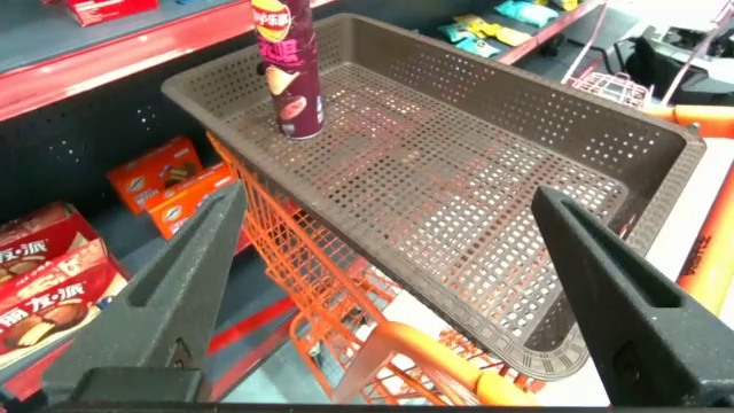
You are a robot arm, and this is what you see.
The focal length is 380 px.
Looking through the camera, the spot at (489,150) is about 0.508 m away.
The spot at (327,150) lies at a distance from the spot at (330,152) of about 0.006 m.
In camera coordinates, the spot at (568,172) has a depth of 0.480 m.
The spot at (436,108) is at a depth of 0.570 m.
